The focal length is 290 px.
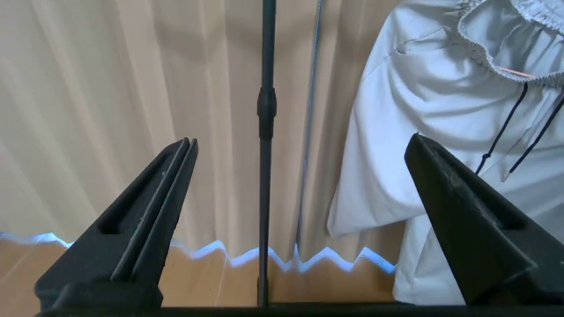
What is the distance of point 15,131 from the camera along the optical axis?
2.662 feet

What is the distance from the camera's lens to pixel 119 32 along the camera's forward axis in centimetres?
62.7

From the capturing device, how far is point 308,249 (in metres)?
1.097

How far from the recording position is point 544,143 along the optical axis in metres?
0.403

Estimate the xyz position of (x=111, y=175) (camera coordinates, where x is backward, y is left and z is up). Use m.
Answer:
(-0.901, 0.525, -0.057)

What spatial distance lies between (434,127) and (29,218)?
136.4cm

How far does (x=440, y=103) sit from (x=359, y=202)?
0.311m

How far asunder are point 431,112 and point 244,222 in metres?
0.696

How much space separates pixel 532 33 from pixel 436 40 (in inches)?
5.17

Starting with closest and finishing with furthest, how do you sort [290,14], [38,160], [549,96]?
[549,96]
[290,14]
[38,160]

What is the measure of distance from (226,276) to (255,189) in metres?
0.388

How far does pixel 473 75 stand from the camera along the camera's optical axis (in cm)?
47.0

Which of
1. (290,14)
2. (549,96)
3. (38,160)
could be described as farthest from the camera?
(38,160)

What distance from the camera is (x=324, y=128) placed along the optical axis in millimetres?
794

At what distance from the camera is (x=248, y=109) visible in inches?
29.39

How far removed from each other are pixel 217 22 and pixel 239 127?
266mm

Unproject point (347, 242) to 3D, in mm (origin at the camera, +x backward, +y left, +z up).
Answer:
(-1060, -257, -316)

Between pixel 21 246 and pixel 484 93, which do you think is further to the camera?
pixel 21 246

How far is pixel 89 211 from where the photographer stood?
1020mm

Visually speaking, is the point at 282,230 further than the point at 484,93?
Yes

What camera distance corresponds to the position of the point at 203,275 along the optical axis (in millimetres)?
1063

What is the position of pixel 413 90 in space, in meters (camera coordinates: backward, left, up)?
(-0.574, -0.273, 0.136)

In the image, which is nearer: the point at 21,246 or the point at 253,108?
the point at 253,108
